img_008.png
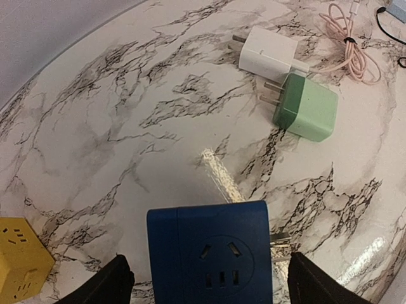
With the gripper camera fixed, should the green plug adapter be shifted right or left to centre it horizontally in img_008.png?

Left.

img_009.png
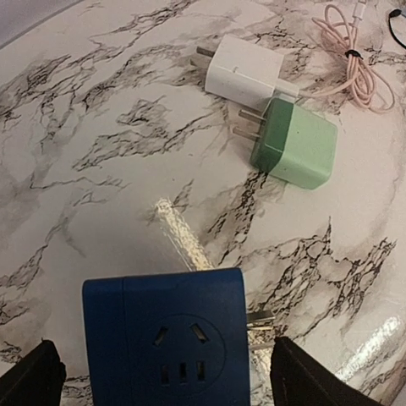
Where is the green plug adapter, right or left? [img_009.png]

Right.

